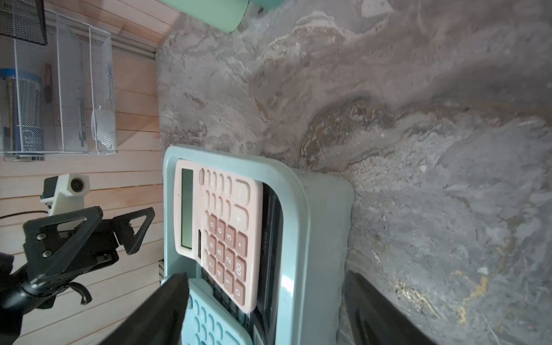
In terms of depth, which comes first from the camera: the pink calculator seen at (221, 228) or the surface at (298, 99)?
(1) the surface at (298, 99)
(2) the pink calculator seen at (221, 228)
(2) the pink calculator seen at (221, 228)
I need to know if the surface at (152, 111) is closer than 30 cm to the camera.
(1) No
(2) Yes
(1) No
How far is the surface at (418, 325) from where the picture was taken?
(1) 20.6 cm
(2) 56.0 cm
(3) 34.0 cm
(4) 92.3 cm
(1) 20.6 cm
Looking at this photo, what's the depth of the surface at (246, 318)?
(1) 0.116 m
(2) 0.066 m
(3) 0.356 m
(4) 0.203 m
(4) 0.203 m
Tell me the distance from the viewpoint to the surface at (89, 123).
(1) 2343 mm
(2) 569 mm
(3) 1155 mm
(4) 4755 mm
(2) 569 mm
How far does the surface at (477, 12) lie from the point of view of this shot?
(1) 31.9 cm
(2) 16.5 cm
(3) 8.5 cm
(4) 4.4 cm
(2) 16.5 cm
